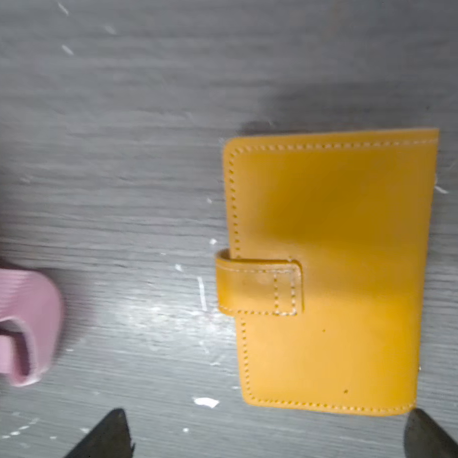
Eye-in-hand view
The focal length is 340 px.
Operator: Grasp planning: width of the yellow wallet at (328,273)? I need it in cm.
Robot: About 7.3 cm.
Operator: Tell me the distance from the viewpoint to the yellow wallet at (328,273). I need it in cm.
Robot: About 11.7 cm.
